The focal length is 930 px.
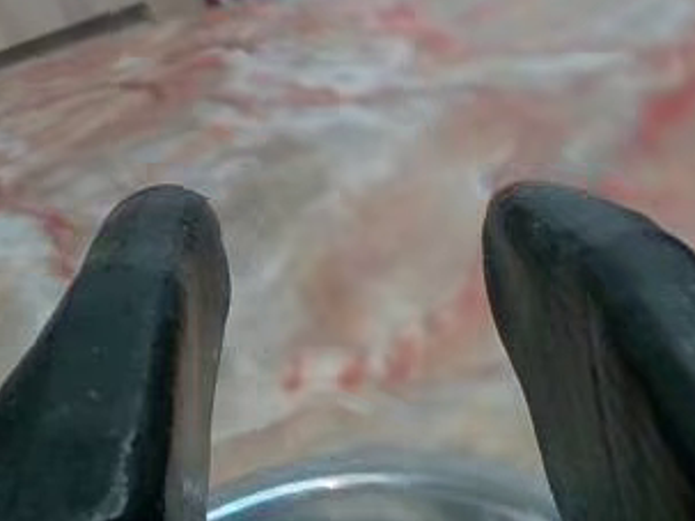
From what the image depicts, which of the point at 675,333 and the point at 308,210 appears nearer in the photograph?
the point at 675,333

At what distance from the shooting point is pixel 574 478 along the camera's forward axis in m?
0.087

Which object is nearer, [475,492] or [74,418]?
[74,418]

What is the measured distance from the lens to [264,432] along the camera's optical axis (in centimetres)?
33.7

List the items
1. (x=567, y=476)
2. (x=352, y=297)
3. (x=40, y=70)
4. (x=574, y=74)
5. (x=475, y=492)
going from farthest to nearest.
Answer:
(x=40, y=70)
(x=574, y=74)
(x=352, y=297)
(x=475, y=492)
(x=567, y=476)

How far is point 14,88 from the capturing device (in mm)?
827

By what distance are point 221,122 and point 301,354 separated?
271 mm

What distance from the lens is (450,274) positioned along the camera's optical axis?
0.386 metres

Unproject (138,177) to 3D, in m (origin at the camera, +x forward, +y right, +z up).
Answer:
(0.564, -0.130, 0.051)

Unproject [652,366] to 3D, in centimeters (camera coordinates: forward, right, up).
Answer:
(6.9, 2.1, -0.7)

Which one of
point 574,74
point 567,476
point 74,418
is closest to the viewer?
point 74,418

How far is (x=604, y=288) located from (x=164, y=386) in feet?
0.118

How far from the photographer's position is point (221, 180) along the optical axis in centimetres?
52.4

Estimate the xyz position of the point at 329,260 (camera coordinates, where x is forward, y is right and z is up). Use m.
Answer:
(0.422, -0.009, 0.001)

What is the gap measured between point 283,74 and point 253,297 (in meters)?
0.277

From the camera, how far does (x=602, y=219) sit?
8.6 centimetres

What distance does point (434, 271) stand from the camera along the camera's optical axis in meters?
0.391

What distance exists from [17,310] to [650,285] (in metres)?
0.437

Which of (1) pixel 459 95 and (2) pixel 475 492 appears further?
(1) pixel 459 95

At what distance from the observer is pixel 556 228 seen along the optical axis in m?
0.087

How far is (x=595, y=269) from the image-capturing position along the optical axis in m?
0.079

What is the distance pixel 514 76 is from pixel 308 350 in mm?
240

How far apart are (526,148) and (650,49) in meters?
0.113
